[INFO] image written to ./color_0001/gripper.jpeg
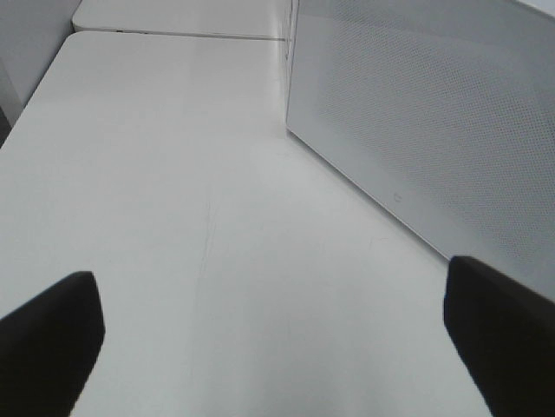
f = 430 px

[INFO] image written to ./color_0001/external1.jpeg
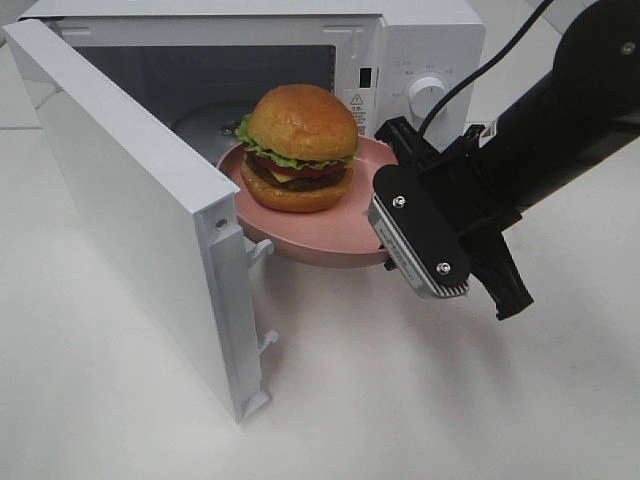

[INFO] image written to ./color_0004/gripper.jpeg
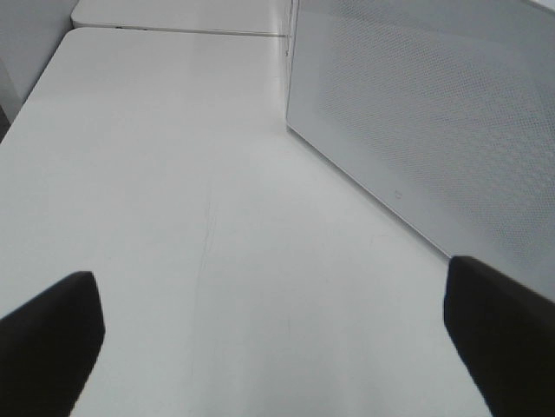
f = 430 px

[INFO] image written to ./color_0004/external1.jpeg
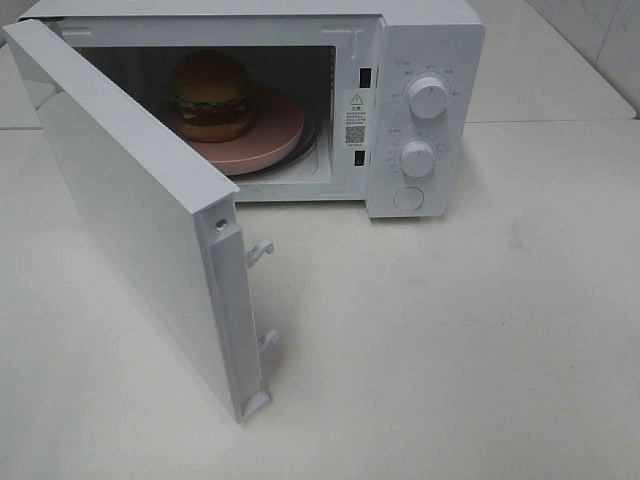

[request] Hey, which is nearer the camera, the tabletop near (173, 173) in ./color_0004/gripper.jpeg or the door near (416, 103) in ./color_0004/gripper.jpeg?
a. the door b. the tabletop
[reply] a
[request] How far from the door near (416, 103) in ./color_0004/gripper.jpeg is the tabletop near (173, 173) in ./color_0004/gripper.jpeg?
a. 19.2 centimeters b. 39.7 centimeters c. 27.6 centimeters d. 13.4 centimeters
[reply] c
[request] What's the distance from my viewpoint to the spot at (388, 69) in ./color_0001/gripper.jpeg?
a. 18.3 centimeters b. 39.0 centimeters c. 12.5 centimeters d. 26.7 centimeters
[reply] b
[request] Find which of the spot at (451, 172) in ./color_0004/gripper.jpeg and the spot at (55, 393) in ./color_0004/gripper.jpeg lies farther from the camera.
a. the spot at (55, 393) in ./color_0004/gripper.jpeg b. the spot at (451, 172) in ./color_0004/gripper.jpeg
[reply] b
